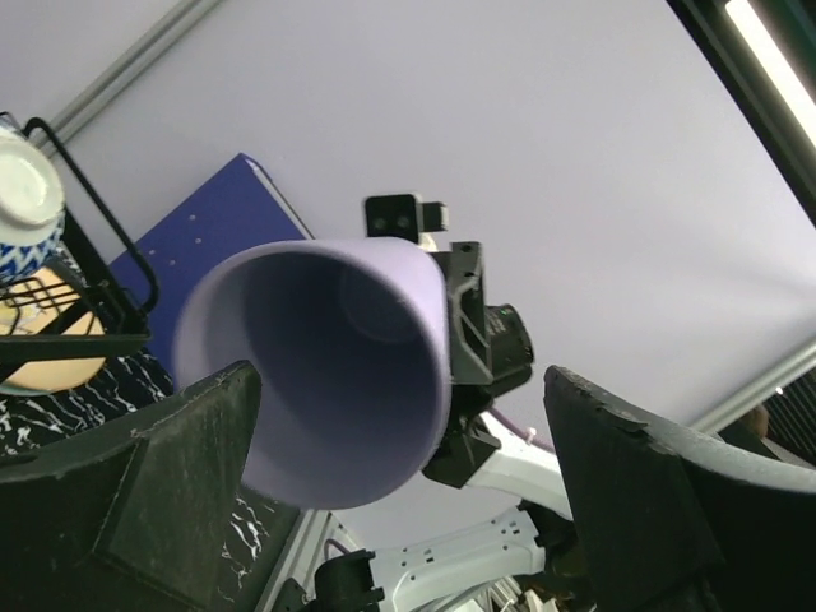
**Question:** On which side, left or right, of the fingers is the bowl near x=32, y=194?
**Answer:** left

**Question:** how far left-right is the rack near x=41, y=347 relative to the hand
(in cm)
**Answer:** left by 18.4

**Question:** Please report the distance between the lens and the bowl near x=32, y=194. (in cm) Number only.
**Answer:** 27.4

